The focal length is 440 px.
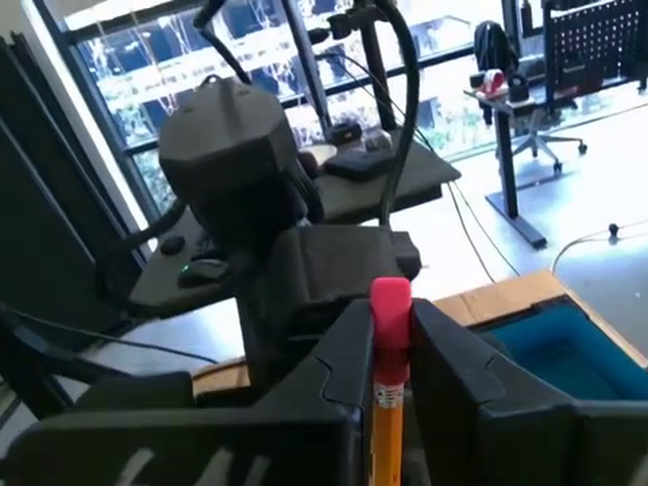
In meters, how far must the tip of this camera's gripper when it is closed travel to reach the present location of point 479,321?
0.66

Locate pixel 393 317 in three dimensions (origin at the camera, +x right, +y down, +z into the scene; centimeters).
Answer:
(1.5, 1.7, 9.6)

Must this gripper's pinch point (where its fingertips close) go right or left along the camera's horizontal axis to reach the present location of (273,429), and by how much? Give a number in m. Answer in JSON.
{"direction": "left", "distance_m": 0.021}

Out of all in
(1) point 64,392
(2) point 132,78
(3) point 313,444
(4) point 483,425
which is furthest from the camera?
(2) point 132,78

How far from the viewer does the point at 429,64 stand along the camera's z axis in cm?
307.6

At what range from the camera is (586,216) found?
8.120 feet

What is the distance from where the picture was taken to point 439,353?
77mm

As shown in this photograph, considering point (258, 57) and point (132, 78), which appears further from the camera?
point (132, 78)

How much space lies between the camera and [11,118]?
2499 millimetres

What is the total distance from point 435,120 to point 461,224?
3.134 feet

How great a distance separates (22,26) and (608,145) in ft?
12.90

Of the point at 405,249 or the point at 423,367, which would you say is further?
the point at 405,249

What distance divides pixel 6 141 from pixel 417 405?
3.04 meters

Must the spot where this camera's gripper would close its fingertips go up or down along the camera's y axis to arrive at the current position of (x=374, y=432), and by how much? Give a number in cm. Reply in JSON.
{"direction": "down", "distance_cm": 2.7}

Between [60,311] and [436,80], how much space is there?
2.88 metres

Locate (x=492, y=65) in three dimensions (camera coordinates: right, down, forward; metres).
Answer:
(1.099, -1.160, 2.792)

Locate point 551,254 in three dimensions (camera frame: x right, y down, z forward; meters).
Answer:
(1.214, 0.061, 2.260)

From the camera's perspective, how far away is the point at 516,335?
63.0cm

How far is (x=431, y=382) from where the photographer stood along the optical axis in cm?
8.3

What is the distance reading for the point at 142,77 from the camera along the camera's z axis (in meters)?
2.93

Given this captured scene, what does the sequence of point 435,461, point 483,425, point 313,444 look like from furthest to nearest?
point 435,461 > point 483,425 > point 313,444

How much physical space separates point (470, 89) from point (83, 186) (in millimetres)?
2649

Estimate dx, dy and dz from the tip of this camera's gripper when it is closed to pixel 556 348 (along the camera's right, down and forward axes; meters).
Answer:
(0.321, 0.135, 0.505)

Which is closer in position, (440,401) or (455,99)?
(440,401)

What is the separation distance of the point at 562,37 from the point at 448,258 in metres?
1.25

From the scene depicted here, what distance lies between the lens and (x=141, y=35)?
2.82 metres

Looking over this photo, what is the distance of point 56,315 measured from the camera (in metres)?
2.64
